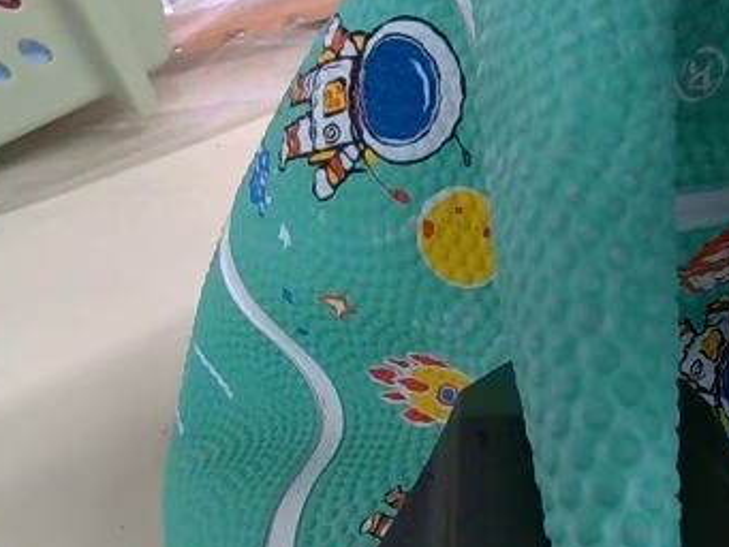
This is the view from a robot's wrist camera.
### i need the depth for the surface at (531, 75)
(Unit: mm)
~65 millimetres

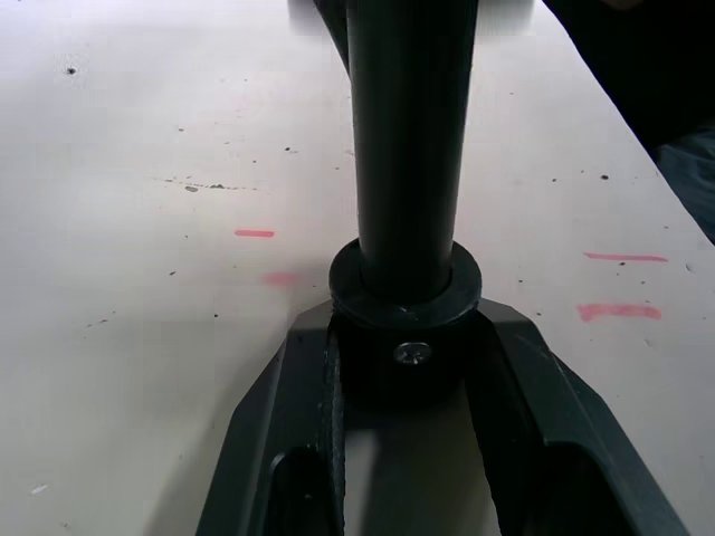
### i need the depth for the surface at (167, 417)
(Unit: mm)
~86 millimetres

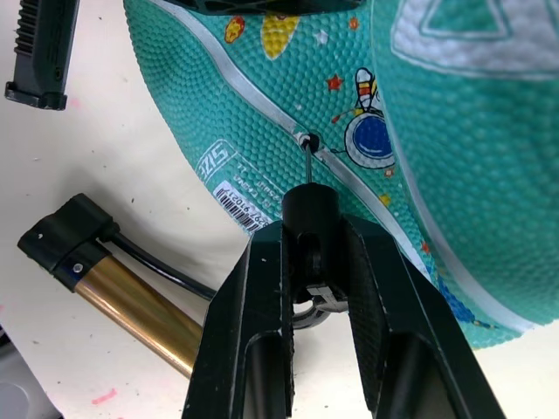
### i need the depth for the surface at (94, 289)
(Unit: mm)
~198 millimetres

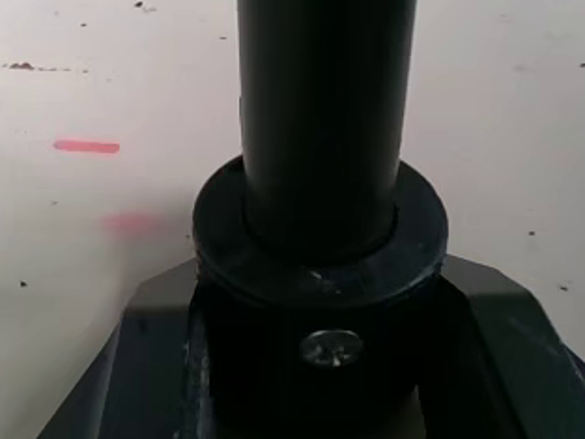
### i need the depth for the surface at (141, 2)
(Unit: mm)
~147 millimetres

